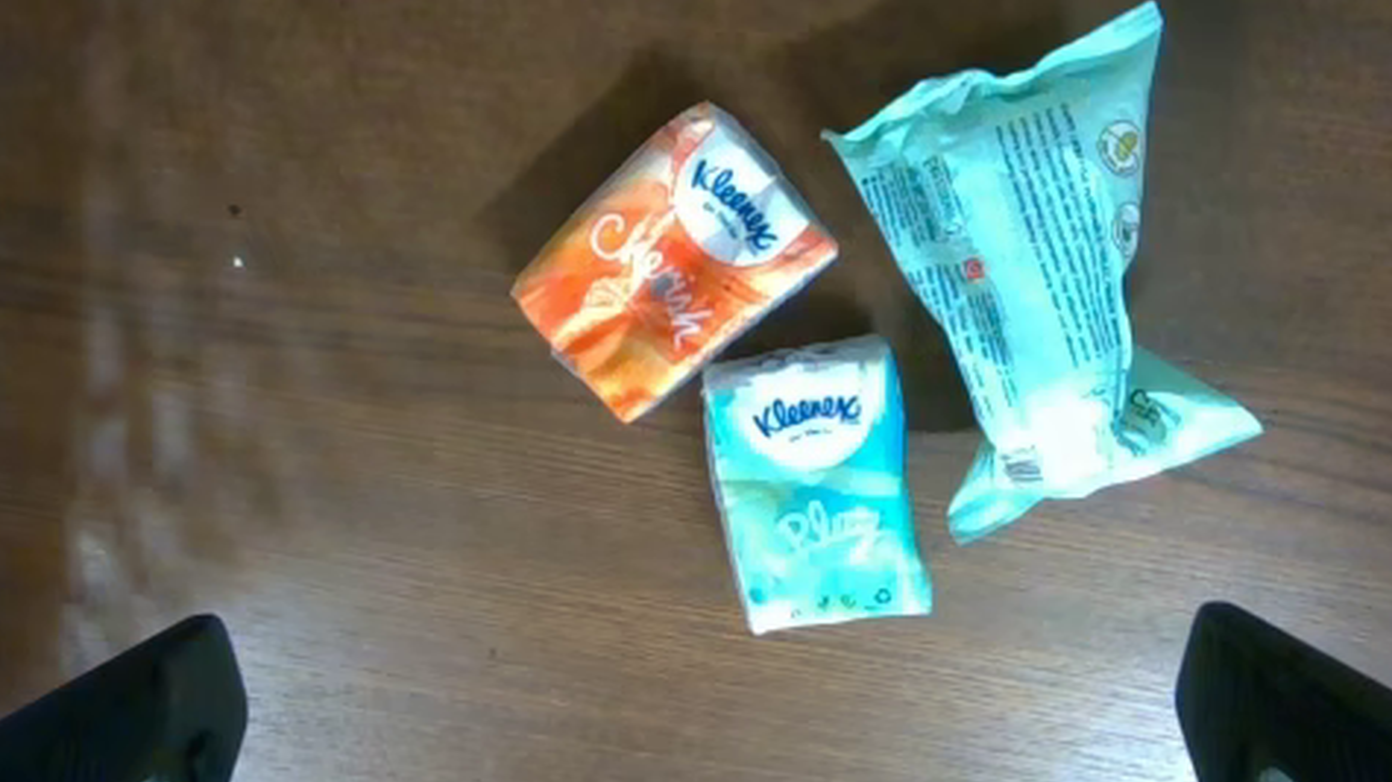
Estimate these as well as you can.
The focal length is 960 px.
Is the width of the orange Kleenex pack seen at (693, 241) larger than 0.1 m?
nope
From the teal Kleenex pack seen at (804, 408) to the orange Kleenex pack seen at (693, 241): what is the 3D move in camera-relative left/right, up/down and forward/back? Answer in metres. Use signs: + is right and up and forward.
-0.029, 0.044, 0.000
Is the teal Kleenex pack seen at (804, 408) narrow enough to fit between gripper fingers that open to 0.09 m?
yep
